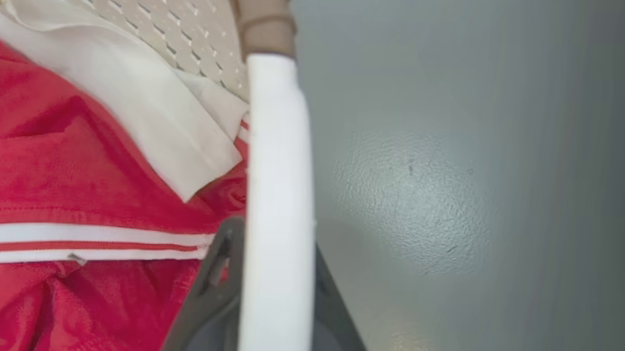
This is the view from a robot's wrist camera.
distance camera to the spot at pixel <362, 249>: 203 millimeters
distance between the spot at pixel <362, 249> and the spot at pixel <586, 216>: 93 millimeters
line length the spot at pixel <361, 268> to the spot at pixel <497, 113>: 91 millimeters
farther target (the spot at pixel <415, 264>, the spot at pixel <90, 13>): the spot at pixel <415, 264>
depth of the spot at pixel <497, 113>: 210 millimeters
